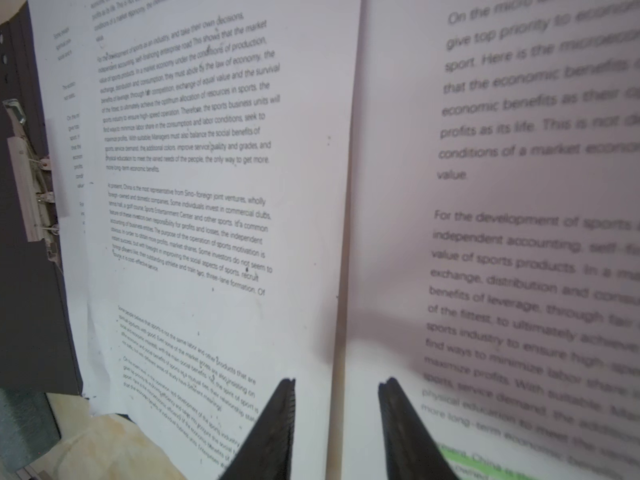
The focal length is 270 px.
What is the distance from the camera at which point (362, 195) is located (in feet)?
0.341

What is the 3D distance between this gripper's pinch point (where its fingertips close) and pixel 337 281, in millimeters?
40

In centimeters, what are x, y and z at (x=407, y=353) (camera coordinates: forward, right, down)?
(10.4, 3.5, 4.2)

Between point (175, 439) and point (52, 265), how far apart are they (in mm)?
188

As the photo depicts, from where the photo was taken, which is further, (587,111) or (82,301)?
(82,301)

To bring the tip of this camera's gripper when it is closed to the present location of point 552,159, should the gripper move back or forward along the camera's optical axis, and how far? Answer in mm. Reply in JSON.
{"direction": "back", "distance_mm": 20}

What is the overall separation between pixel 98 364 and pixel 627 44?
346 mm

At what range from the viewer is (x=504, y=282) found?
8.5cm

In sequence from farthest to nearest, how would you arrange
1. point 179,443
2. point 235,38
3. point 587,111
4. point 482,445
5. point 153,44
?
point 179,443 → point 153,44 → point 235,38 → point 482,445 → point 587,111

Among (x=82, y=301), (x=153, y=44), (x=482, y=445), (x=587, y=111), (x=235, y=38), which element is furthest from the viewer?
(x=82, y=301)

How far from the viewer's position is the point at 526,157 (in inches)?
3.04

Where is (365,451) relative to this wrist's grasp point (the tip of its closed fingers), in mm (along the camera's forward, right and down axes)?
(26, 16, 39)

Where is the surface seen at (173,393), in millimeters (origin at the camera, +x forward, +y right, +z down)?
(184, -96, 95)

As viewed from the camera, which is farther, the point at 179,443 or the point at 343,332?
the point at 179,443

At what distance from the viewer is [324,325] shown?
4.77 inches

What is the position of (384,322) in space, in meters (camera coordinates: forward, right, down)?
(0.107, 0.027, 0.031)

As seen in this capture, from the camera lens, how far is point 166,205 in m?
0.161

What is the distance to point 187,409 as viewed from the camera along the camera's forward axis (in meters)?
0.178

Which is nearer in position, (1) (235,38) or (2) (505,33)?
(2) (505,33)

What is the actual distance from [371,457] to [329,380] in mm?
36

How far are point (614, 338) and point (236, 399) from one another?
0.539 feet

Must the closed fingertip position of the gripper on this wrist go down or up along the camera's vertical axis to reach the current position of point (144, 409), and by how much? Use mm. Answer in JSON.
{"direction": "down", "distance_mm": 67}

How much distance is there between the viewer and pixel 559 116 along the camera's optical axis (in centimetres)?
7.2

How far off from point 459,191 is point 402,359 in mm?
64

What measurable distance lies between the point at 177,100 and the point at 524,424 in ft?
0.657

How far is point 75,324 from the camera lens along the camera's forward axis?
0.812ft

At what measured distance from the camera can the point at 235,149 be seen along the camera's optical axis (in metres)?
0.130
